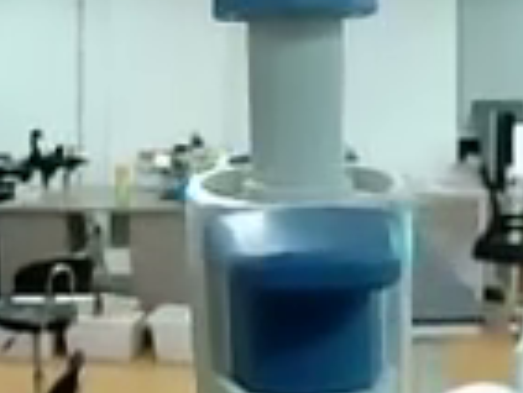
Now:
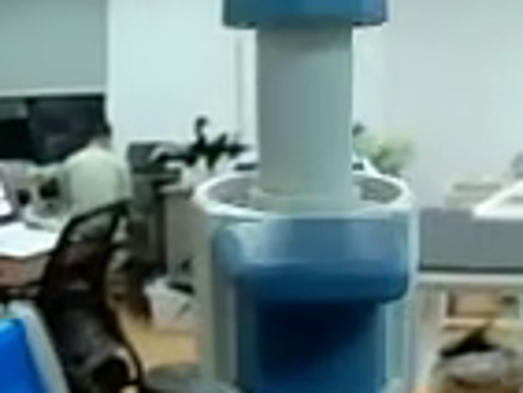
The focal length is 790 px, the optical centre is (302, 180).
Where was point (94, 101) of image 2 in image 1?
out of view
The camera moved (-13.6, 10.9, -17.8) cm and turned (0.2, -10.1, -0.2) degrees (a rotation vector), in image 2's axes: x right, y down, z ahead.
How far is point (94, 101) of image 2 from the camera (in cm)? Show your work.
Match in image 1: out of view, so can't triangulate
Depth ≈ 589.3 cm
